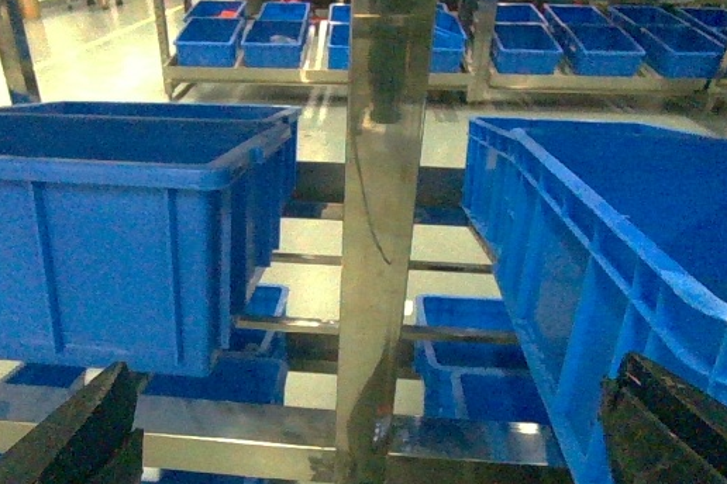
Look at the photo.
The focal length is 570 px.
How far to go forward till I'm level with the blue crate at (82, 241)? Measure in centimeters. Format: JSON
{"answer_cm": 30.1}
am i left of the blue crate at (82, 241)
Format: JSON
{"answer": false}
